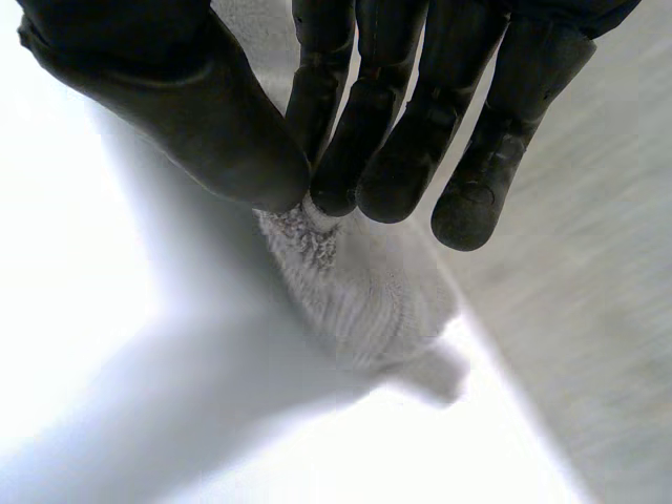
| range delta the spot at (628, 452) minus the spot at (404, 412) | 0.068m |
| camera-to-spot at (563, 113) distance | 0.508m |
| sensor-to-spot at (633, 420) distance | 0.482m |
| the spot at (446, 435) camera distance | 0.432m |
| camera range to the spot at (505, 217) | 0.556m |
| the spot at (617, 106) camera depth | 0.474m |
